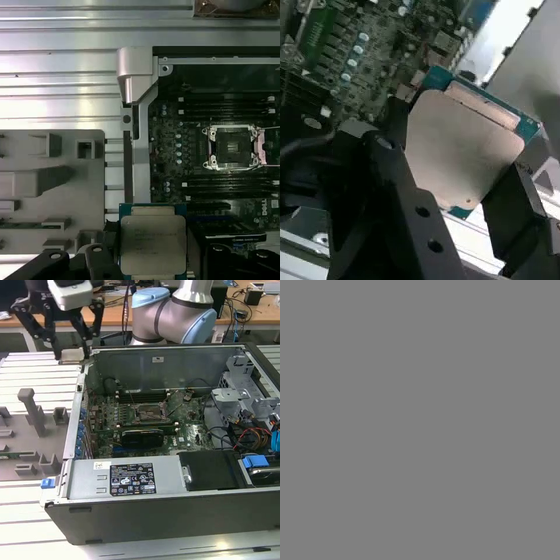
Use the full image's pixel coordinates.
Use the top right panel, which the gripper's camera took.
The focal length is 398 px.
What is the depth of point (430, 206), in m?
0.093
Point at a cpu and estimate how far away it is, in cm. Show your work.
Position in the image: (464, 145)
Edges: (408, 118), (502, 172)
Span in pixels = sqrt((502 - 408)**2 + (172 - 118)**2) = 108 px
Physical span ~ 4.2 cm
Depth = focal length * physical span / span in pixels = 398 * 4.2 / 108 = 15.5 cm
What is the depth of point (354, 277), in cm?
7.6
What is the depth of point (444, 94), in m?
0.136
